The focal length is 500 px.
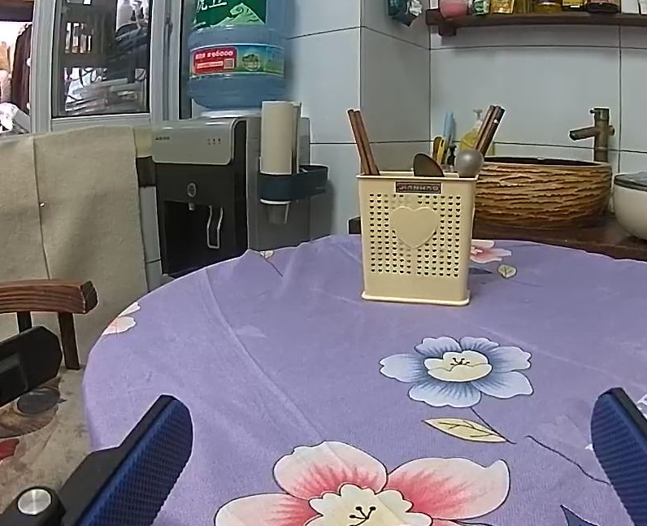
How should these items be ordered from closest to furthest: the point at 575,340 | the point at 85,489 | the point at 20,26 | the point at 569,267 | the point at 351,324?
the point at 85,489 → the point at 575,340 → the point at 351,324 → the point at 569,267 → the point at 20,26

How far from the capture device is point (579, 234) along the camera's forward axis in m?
0.939

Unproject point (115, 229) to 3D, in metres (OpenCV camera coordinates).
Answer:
(-0.545, -0.083, 1.223)

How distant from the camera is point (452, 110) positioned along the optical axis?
1.457 metres

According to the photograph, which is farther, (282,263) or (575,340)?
(282,263)

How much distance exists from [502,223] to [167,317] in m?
0.756

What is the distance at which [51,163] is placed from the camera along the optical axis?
104.6 cm

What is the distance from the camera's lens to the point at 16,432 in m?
0.494

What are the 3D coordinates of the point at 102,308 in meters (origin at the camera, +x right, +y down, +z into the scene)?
(-0.583, 0.119, 1.219)

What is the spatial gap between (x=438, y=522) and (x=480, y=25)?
140.0cm

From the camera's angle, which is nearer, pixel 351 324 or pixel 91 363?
pixel 91 363

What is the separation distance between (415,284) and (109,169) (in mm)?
925

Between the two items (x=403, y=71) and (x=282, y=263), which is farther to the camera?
(x=403, y=71)

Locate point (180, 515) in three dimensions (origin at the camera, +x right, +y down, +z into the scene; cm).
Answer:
(-8.8, 14.7, 25.9)

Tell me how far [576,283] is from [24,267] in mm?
1125

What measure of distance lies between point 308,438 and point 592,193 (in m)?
0.904

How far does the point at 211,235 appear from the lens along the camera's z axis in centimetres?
121.1

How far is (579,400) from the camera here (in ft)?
1.097

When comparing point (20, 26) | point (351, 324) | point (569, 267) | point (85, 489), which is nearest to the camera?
point (85, 489)

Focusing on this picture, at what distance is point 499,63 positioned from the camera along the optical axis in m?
1.331

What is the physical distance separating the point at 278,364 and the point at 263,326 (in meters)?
0.097

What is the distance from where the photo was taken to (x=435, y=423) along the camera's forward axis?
1.121 feet

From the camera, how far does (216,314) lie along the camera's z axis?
0.585m
